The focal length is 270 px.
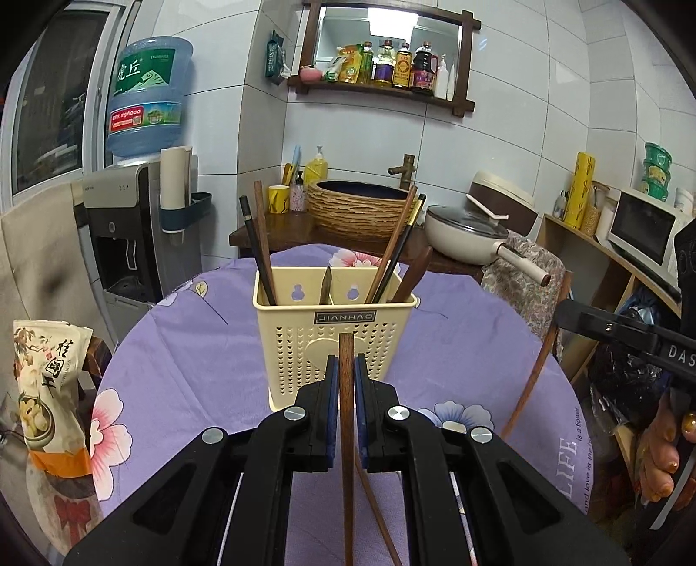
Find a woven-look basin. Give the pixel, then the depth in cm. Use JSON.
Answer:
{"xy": [361, 205], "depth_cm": 70.7}

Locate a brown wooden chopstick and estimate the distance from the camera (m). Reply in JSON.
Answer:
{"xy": [347, 392], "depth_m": 0.115}

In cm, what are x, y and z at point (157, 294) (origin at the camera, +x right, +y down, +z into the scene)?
(-57.8, 0.7, 66.3)

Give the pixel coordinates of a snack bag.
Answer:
[48,392]

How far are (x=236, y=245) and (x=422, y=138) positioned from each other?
33.32 inches

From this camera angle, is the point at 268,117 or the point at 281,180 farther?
the point at 281,180

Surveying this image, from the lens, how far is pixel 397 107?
89.8cm

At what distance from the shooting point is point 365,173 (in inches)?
41.60

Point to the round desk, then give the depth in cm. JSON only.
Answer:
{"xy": [187, 348], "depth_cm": 33.1}

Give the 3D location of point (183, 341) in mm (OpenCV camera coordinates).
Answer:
(-247, 72, 341)

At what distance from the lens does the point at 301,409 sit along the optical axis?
3.16 inches

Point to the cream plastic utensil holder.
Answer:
[335,344]

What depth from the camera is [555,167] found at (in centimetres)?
89.1

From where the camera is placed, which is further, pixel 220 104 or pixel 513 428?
pixel 220 104

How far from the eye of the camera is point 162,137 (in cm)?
53.5

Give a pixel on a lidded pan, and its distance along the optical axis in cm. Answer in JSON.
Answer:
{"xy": [468, 233], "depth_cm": 67.7}

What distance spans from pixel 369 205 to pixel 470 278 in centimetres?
33.1

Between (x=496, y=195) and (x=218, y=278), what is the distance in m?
0.920

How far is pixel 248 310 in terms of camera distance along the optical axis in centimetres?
42.7

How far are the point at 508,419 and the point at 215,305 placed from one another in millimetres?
491

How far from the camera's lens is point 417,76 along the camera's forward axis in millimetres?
727

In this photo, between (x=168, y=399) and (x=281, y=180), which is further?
(x=281, y=180)

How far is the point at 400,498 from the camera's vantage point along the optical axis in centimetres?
20.3
